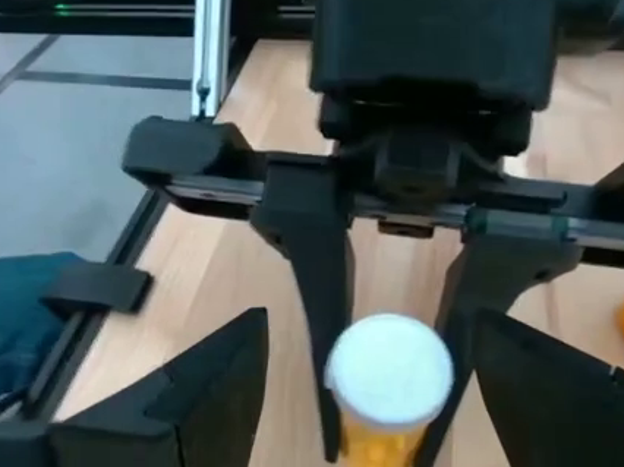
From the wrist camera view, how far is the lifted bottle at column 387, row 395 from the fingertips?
0.7 inches
